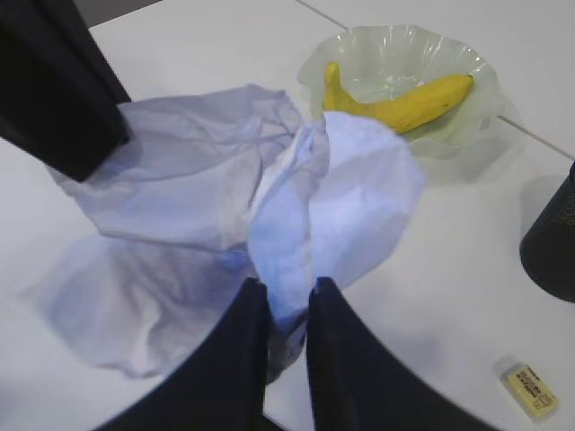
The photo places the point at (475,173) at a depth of 47 centimetres.
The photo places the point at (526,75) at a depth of 58 centimetres.
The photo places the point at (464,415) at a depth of 6 centimetres.
